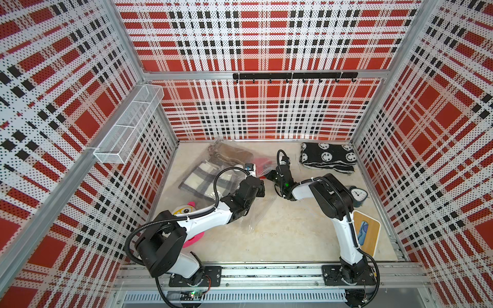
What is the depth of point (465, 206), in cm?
60.7
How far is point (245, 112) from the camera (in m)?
1.12
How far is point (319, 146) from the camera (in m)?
1.12
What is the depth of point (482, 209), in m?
0.56
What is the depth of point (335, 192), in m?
0.62
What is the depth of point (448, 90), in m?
0.66
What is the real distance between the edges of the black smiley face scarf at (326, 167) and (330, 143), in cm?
16.5
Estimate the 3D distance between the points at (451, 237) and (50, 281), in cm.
125.2
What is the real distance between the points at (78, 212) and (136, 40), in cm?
71.5
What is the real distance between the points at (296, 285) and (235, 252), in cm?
27.5
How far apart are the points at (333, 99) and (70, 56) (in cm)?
110.7
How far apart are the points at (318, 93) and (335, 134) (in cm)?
34.6
